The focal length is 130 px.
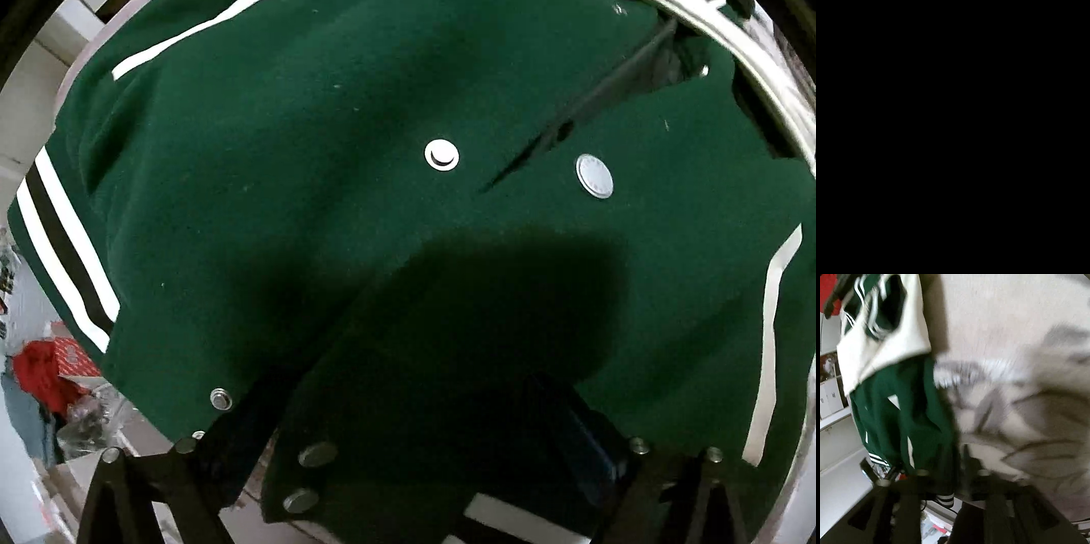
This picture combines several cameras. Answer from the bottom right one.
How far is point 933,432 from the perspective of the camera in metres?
0.151

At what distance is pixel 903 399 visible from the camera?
140mm

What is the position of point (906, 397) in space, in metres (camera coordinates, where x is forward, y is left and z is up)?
(0.140, 0.056, 0.014)

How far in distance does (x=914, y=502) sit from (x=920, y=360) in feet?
0.456

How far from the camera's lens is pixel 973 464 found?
8.6cm

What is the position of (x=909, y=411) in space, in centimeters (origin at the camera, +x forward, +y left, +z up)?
(14.2, 5.3, -0.3)

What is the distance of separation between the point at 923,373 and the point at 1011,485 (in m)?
0.140

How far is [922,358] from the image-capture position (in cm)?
14.0

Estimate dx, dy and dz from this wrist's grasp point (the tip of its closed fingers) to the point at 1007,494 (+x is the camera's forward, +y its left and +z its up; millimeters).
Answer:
(-71, -30, -6)

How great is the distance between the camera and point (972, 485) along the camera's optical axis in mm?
67

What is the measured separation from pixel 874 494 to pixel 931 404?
11.0cm

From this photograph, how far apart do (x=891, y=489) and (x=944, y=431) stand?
9.8cm

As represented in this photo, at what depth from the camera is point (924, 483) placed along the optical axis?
0.066 metres

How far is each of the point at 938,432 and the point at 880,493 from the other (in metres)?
0.105

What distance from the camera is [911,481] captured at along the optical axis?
0.215 ft

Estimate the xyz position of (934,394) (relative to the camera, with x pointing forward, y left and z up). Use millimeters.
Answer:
(144, 23, 16)

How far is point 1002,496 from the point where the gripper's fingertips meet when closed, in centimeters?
7.9

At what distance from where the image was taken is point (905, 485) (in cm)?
6.1

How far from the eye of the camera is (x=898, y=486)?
6.0 cm
